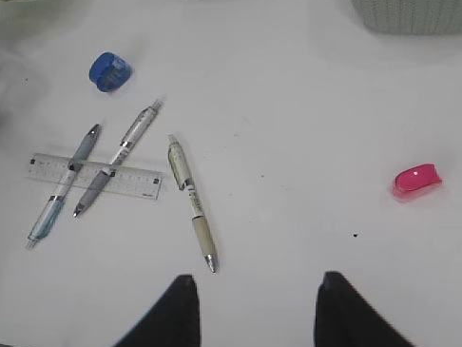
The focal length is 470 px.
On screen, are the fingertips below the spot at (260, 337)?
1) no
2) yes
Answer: 1)
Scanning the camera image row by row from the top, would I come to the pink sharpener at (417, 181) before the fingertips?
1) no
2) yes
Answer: 2)
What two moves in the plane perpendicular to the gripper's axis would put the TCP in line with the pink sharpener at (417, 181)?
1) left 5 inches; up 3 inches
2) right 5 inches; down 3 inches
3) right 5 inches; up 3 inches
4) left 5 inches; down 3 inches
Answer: 2)
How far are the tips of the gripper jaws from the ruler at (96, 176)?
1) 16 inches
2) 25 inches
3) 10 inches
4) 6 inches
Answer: 1)
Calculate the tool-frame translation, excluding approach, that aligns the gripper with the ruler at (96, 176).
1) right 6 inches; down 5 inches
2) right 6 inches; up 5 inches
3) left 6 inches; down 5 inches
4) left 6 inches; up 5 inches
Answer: 3)
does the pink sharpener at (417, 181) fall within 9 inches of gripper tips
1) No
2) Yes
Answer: 1)
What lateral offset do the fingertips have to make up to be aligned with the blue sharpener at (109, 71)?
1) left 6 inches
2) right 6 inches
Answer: 1)
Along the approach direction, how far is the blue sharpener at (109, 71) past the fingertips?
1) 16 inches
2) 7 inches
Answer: 1)
